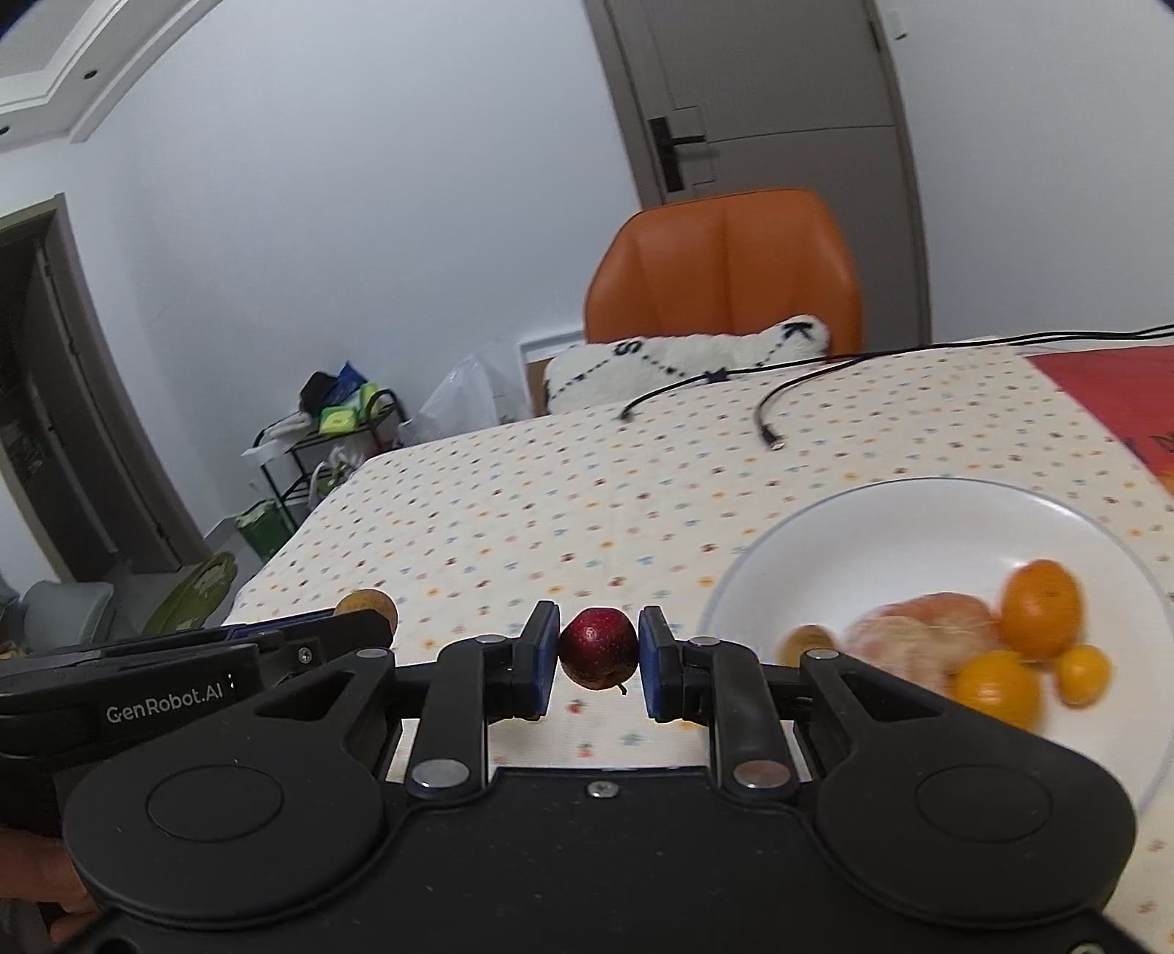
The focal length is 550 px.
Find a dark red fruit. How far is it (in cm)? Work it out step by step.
Location: (596, 643)
Endpoints: (598, 607), (598, 689)
Apparent size = 689 - 607 = 82 px
Real size ≈ 2.0 cm
Depth = focal length × real size / apparent size = 550 × 2.0 / 82 = 13.4 cm
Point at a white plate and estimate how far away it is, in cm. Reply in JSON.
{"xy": [878, 544], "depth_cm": 24.6}
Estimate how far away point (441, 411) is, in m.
1.646
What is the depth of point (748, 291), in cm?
85.1
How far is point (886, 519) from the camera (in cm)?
24.8
